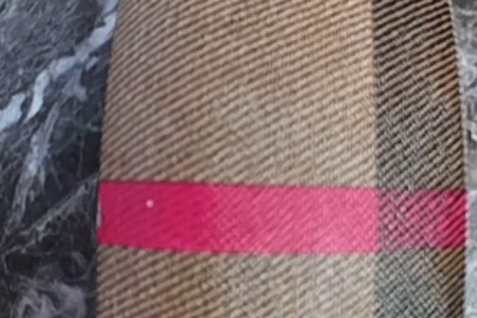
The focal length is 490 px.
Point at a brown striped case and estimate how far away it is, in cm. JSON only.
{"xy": [281, 156], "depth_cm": 6.8}
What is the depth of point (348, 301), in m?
0.066
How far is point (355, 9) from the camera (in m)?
0.073
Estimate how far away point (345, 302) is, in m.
0.066
